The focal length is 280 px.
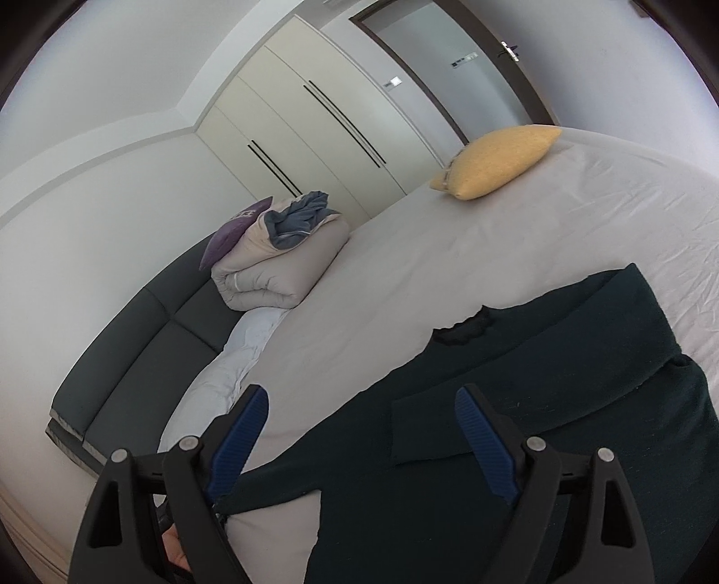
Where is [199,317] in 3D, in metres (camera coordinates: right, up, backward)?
(-0.943, -0.039, -1.441)

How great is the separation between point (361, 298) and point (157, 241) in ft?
5.476

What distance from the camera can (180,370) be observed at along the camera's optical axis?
4.018 ft

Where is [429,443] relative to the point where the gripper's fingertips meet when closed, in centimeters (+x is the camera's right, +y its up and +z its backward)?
(7.7, -11.2, -15.2)

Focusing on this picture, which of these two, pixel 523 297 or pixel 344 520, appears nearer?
pixel 344 520

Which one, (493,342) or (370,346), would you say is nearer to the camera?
(493,342)

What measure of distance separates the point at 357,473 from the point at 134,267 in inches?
72.43

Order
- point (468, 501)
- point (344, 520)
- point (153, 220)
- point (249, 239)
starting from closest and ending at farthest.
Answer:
point (468, 501) < point (344, 520) < point (249, 239) < point (153, 220)

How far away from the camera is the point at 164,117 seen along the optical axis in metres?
1.726

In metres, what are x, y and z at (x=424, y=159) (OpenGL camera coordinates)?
(0.531, 1.243, -1.994)

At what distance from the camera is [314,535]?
284mm

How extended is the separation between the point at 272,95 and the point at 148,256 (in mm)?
1697

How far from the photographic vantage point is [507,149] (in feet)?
2.051

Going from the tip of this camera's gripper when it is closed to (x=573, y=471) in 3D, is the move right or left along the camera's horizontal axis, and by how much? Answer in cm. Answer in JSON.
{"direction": "right", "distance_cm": 6.3}

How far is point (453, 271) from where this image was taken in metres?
0.553

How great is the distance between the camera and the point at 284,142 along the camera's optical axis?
2075mm

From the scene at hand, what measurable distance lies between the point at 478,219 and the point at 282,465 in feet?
2.301

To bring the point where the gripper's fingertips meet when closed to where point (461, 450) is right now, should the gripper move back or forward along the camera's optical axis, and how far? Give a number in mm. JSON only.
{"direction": "forward", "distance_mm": 118}

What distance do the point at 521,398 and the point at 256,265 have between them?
1.267 meters

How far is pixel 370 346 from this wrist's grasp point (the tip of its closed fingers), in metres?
0.443

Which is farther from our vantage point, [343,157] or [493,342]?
[343,157]

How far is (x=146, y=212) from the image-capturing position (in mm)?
1496

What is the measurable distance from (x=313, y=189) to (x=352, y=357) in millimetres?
2148

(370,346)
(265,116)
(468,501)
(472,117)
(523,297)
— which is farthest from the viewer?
(472,117)

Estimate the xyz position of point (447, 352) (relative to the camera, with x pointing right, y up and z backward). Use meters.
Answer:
(0.124, -0.059, -0.380)

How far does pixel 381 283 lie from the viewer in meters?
0.773

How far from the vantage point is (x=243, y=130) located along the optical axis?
2036 mm
